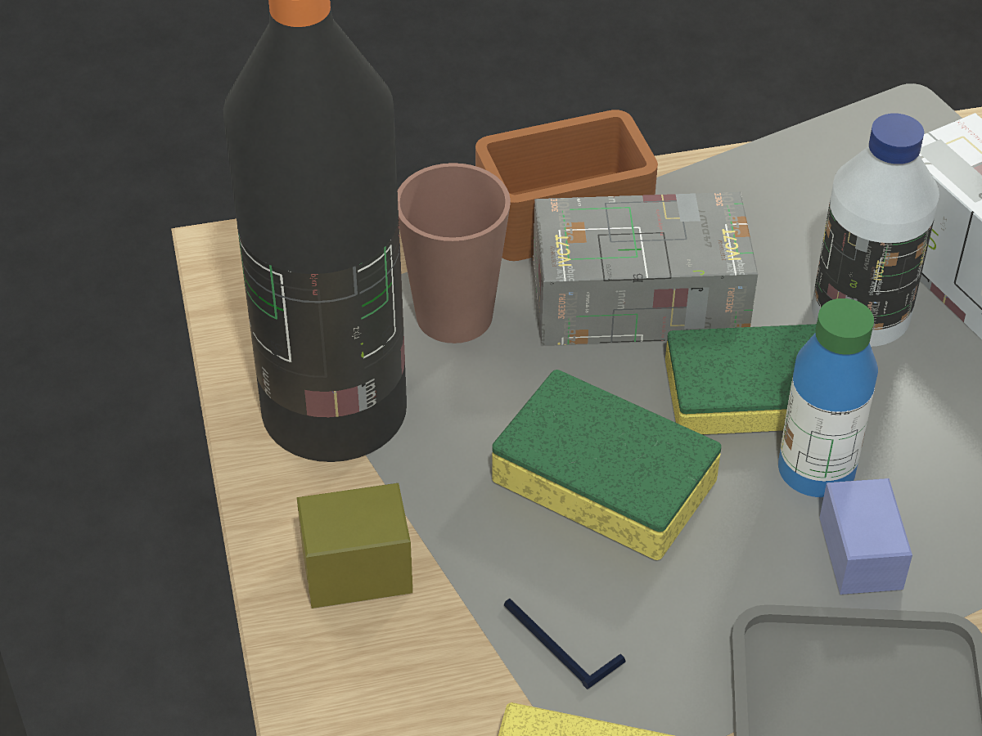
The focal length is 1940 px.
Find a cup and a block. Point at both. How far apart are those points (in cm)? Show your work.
Cup: pixel (453, 264), depth ~ 114.6 cm
Block: pixel (865, 536), depth ~ 106.2 cm
Gap across the image ~ 27.4 cm
Depth gap = 114.6 - 106.2 = 8.4 cm
Distance = sqrt(gap across the image**2 + depth gap**2) = sqrt(27.4**2 + 8.4**2) = 28.7 cm
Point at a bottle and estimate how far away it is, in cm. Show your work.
Location: (829, 400)
Opposite edges: (790, 389), (869, 405)
Size in the image = sqrt((869 - 790)**2 + (405 - 389)**2) = 81 px
True size ~ 4.4 cm
Distance = focal length * true size / size in the image = 1940 * 4.4 / 81 = 105.4 cm
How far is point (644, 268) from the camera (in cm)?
117.2
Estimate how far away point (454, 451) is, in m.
1.15
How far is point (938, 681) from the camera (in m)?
1.03
